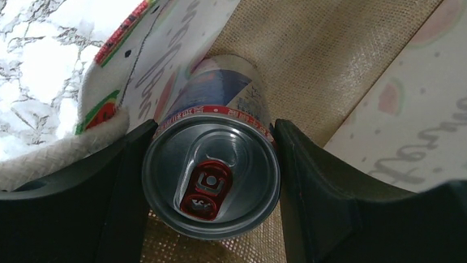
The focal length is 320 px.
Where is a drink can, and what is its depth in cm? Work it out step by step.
Pixel: (212, 168)
Edges: (145, 160), (272, 138)
Size in the image = √((272 − 145)² + (160 − 138)²) = 129 px
Real size ≈ 4.6 cm
Depth = focal length × real size ÷ size in the image = 320 × 4.6 ÷ 129 = 11.4 cm
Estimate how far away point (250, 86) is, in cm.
15.8
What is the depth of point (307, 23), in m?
0.226
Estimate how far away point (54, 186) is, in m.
0.072
